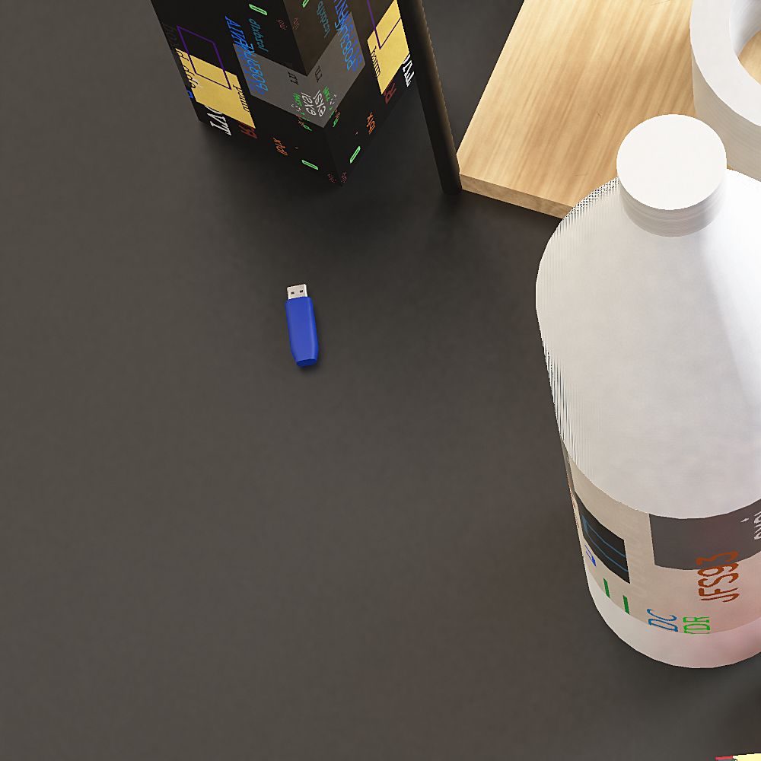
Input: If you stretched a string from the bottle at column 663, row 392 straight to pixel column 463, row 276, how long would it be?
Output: Around 30.6 cm.
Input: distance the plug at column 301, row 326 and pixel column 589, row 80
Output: About 16.0 cm apart.
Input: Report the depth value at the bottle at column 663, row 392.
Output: 73.2 cm.
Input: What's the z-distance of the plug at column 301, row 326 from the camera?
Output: Approximately 102.3 cm.
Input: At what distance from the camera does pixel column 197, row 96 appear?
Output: Roughly 105.6 cm.
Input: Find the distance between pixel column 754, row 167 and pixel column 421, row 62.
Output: About 14.8 cm, straight-line.
